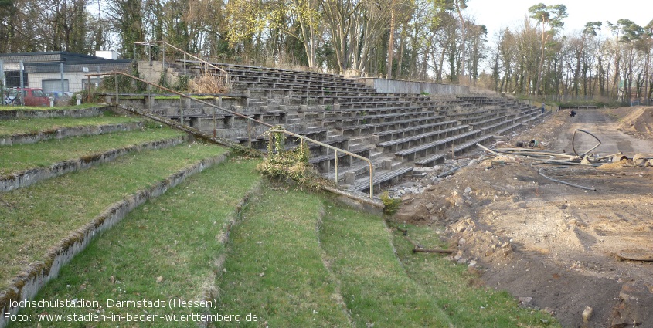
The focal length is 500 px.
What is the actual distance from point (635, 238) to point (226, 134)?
9284 millimetres

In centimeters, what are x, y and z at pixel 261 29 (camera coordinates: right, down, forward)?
(-416, -863, 3228)

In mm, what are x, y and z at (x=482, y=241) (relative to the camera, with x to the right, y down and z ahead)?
(2683, 1328, 8648)

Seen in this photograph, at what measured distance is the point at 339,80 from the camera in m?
28.0

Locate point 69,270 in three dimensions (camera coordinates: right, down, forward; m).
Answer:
(-2.37, 0.98, 4.64)

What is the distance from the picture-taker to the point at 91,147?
8.39m

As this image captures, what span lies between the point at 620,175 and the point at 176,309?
14.0 m

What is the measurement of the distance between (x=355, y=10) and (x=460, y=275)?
2831 cm

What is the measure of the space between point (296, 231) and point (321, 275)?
4.88ft

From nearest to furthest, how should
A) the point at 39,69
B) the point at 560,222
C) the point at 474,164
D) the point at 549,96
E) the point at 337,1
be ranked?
1. the point at 560,222
2. the point at 474,164
3. the point at 39,69
4. the point at 337,1
5. the point at 549,96

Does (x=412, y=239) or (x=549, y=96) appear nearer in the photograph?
(x=412, y=239)

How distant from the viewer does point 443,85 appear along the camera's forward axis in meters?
39.1

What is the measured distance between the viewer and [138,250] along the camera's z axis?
5387mm

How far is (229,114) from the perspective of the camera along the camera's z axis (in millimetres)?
13742

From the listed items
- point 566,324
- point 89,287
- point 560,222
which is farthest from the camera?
point 560,222

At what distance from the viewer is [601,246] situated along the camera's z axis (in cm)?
789

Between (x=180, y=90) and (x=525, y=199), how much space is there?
1087 cm

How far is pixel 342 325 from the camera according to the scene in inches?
196

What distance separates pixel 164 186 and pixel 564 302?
5792mm

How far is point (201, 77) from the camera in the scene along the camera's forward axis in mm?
17125

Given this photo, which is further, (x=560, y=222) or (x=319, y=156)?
(x=319, y=156)

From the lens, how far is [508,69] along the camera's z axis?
75.0 m

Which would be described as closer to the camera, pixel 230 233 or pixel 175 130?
pixel 230 233
